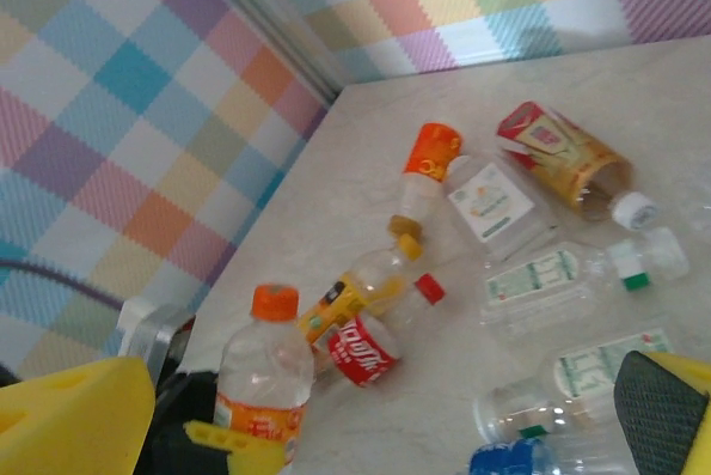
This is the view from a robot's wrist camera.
In a swap of the red-labelled bottle at (365, 351) and the brown-labelled bottle at (563, 152), is the red-labelled bottle at (365, 351)'s trip across the image toward the right or left? Return JSON.
=> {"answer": "right"}
To line up the gripper with the square white-labelled bottle at (489, 200), which way, right or left, should the square white-labelled bottle at (489, 200) be moved in the camera's view? Return JSON.
=> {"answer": "left"}
In the camera's view, which way would the red-labelled bottle at (365, 351) need to slide to line up with the brown-labelled bottle at (563, 152): left or right? Return JSON.
=> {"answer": "right"}
Which side of the gripper, from the camera's view, would an incorrect description put the square white-labelled bottle at (489, 200) on, right or left? Return JSON.
=> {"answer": "left"}
